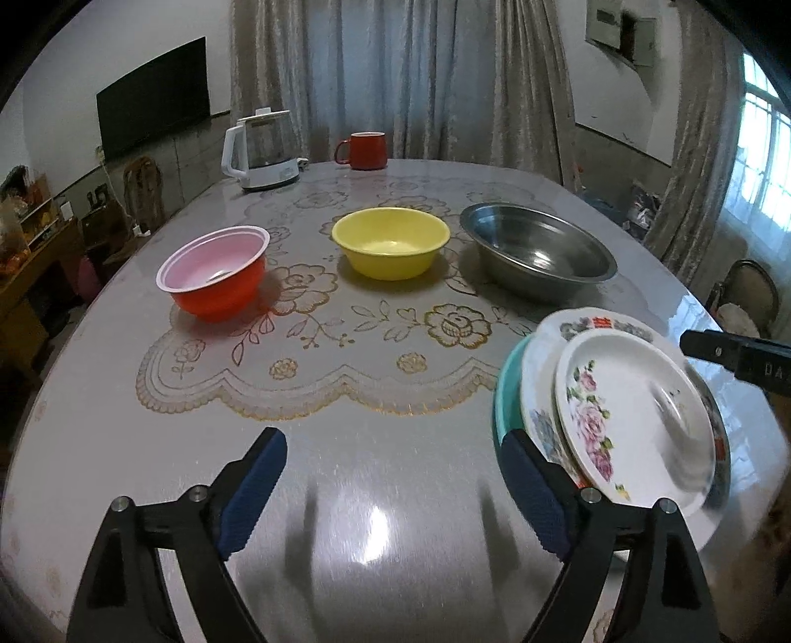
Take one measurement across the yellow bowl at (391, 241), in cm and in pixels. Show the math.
Physical size ≈ 9.7 cm
Edge pixels: (337, 244), (445, 244)
Apparent size = 445 − 337 = 108 px
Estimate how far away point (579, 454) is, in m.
0.124
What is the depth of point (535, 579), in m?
0.112
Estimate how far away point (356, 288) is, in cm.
28.1
